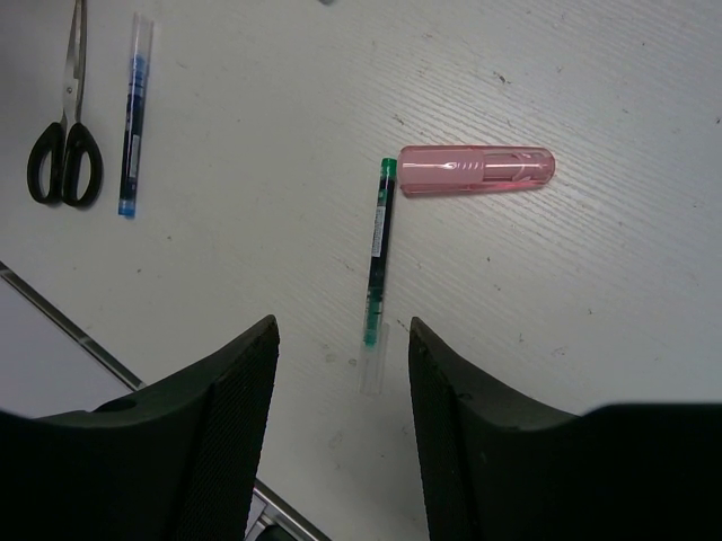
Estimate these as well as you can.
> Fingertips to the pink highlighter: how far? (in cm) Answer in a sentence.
The gap is 14.0 centimetres.
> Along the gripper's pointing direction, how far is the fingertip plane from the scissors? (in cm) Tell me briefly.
Around 19.9 centimetres forward.
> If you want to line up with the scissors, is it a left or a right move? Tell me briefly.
Looks like left.
